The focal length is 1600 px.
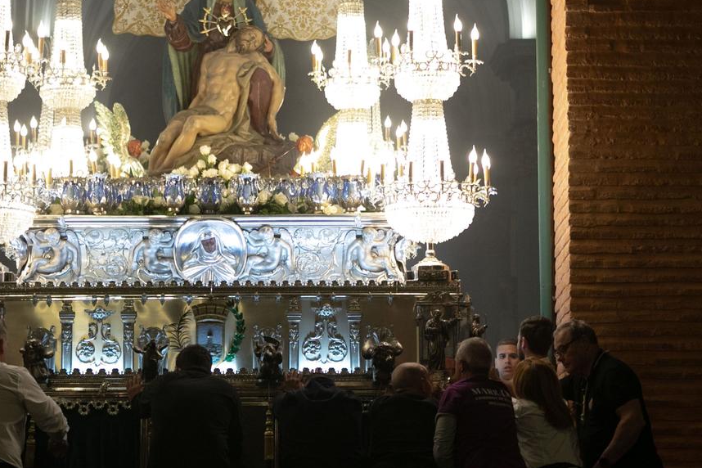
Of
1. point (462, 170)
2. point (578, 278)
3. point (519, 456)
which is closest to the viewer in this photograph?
point (519, 456)

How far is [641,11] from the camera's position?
29.5ft

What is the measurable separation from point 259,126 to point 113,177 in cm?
141

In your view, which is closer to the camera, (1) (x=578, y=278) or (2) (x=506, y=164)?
(1) (x=578, y=278)

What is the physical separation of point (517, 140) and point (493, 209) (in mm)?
1578

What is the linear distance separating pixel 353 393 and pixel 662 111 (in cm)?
235

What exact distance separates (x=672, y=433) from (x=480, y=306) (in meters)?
15.3

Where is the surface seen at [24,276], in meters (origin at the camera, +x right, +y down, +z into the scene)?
(-2.13, 0.28, 10.37)

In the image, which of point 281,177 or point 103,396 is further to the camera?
point 281,177

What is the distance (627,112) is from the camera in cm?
891

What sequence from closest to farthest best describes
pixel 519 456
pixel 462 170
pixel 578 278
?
pixel 519 456 < pixel 578 278 < pixel 462 170

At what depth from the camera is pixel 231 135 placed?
1159 centimetres

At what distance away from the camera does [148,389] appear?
7478mm

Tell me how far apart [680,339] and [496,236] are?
50.9 feet

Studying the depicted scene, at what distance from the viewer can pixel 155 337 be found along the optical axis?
973cm

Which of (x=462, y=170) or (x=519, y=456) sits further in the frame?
(x=462, y=170)

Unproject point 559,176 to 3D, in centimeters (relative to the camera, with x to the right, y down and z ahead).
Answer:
(117, -33, 913)

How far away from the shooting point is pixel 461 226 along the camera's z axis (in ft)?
31.6

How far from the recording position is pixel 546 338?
7723 mm

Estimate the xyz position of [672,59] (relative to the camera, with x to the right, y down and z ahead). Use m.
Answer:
(1.78, -0.97, 8.97)

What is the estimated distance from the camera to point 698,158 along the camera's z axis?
8885 millimetres

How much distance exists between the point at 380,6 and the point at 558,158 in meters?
17.4

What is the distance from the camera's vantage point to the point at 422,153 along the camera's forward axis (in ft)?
31.6
